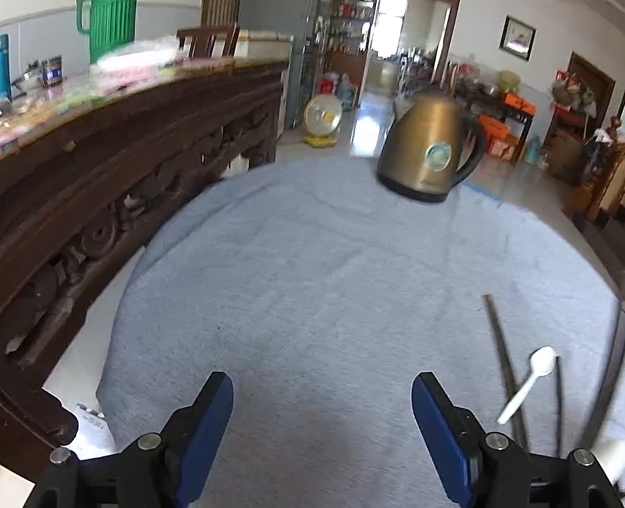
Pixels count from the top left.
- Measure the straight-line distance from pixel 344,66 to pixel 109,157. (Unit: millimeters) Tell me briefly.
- ~4362 mm
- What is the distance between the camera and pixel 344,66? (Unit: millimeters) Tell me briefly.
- Pixel 344,66 sits about 3841 mm away.
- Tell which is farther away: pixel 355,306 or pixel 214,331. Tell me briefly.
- I'd go with pixel 355,306.
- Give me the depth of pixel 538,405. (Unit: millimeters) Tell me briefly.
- The depth is 260 mm.
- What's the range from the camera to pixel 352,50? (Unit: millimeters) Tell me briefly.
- Roughly 3764 mm.
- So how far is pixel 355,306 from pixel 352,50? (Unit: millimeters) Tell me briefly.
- Just about 4482 mm.
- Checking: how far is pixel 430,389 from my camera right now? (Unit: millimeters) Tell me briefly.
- 92 mm or so.
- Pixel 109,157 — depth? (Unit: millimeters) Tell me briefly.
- I'd say 288 mm.
